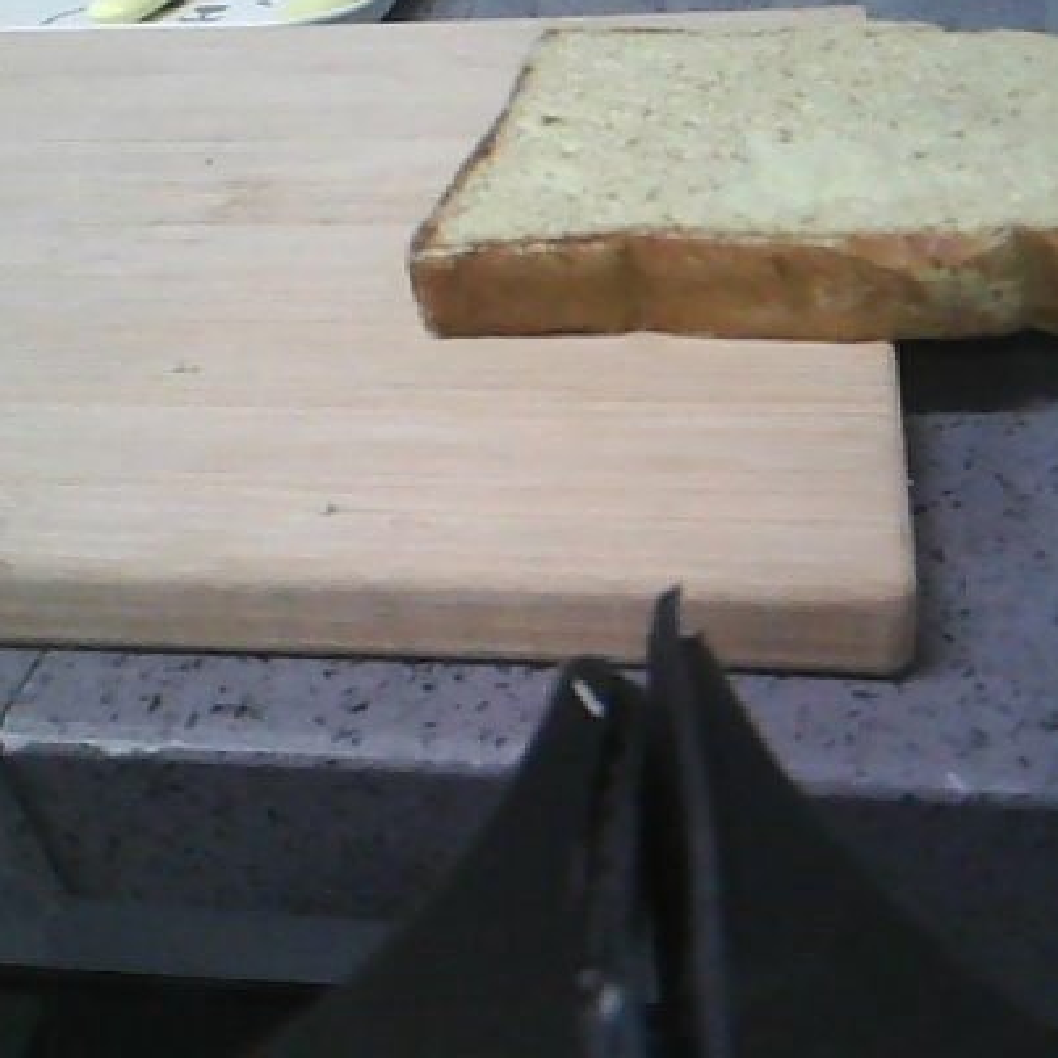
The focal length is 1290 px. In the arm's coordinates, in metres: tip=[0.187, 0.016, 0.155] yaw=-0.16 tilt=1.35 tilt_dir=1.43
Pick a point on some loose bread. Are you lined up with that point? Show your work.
Loose bread: pixel (823, 179)
Going straight down, the gripper lands at: (692, 1044)
Gap right in the picture ≈ 0.033 m
Gap up in the picture ≈ 0.144 m
Picture right, in the arm's axes = (cos(yaw), sin(yaw)) = (cos(-0.16), sin(-0.16)) = (0.987, -0.159)
Picture up, in the arm's axes = (-sin(yaw), cos(yaw)) = (0.159, 0.987)
Move = gap right × picture right + gap up × picture up = 0.033 × (0.987, -0.159) + 0.144 × (0.159, 0.987) = (0.055, 0.137) m
Goal = tip + move = (0.187, 0.016) + (0.055, 0.137) = (0.242, 0.153) m
Distance to move = √(0.055² + 0.137²) = 0.148 m
Lined up (within 0.02 m)? 0.148 ≥ 0.02, so no
